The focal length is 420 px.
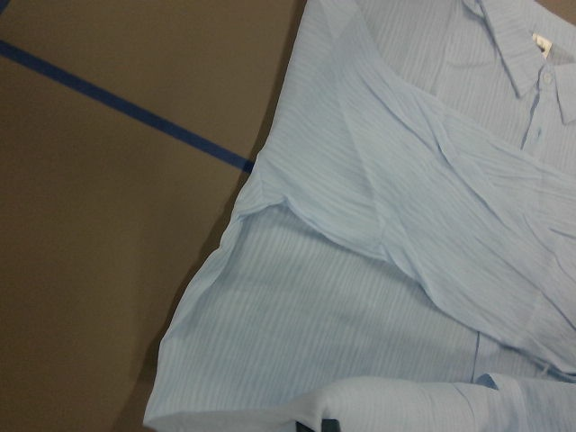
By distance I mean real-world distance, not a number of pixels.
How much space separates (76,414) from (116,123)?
0.203 metres

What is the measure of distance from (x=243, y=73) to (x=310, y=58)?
0.063 meters

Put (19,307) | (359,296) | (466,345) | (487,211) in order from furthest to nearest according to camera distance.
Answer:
1. (487,211)
2. (466,345)
3. (359,296)
4. (19,307)

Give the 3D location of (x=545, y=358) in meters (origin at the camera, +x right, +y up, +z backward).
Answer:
(0.249, -0.136, -0.403)

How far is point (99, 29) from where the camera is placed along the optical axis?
31.3cm

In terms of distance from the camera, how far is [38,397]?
272 mm

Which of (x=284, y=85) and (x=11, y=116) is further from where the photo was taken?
(x=284, y=85)

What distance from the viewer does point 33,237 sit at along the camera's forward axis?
0.283m

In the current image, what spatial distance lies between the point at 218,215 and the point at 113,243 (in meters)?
0.077

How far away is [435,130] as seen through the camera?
1.302ft

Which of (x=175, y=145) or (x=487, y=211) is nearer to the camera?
(x=175, y=145)

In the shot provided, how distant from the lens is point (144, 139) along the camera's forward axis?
313mm

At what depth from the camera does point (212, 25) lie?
13.49 inches

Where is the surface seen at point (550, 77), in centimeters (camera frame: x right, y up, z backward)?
(28.4, 15.3, -45.2)

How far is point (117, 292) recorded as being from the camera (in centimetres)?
29.5

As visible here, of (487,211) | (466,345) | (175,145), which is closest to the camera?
(175,145)

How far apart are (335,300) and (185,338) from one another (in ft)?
0.399

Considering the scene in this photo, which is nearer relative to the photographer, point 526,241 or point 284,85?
point 284,85

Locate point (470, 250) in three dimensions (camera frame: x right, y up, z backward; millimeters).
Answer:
(170, -30, -392)

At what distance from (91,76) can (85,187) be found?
83mm

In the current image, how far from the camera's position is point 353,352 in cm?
34.3

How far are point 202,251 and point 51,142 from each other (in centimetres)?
13.0

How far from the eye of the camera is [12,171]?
11.16 inches
